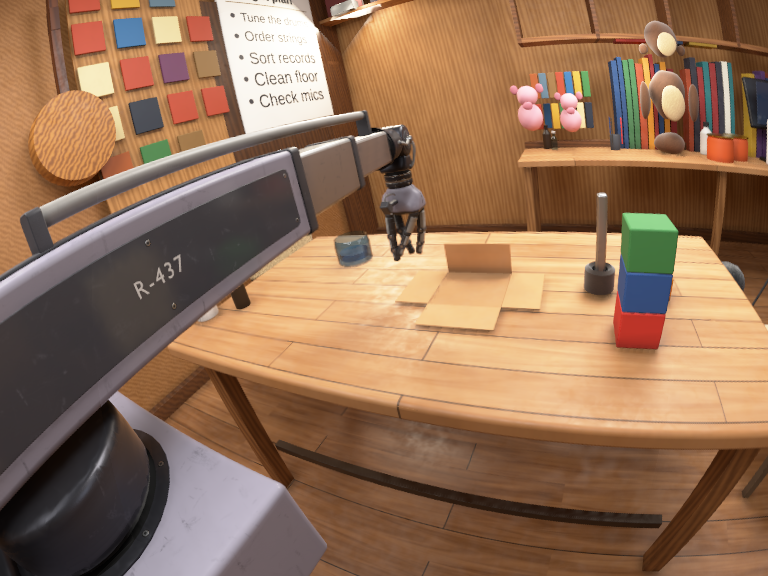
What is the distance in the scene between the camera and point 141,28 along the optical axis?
1.341 meters

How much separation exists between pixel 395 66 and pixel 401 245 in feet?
9.175

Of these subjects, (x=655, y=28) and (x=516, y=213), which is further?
(x=516, y=213)

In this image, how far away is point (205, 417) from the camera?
1758 mm

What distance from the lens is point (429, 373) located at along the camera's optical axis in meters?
0.679

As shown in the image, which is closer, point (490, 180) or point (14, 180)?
point (14, 180)

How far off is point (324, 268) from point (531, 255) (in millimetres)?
679

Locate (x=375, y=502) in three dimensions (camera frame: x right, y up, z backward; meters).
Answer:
(-0.031, -0.774, -1.189)

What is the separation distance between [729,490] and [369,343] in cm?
88.8

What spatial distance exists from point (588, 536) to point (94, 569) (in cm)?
126.6

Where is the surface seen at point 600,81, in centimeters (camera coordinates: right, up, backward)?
(169.1, 161.3, -224.8)

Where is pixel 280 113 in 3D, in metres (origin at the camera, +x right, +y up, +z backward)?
(-0.751, 1.266, -2.424)

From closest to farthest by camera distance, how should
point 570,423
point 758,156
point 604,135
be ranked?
1. point 570,423
2. point 758,156
3. point 604,135

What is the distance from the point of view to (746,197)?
2.010m

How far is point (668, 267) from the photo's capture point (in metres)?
0.497

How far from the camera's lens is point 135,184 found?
0.753 feet

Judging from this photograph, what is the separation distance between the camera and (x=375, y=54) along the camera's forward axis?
2912 millimetres

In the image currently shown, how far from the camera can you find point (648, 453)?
1.048 meters

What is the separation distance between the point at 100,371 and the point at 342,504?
1.274 meters

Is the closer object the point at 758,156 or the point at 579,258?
the point at 579,258

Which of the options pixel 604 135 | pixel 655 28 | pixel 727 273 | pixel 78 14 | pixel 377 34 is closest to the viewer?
pixel 727 273

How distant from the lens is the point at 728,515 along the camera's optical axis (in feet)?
2.251

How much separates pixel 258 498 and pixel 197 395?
2109 mm
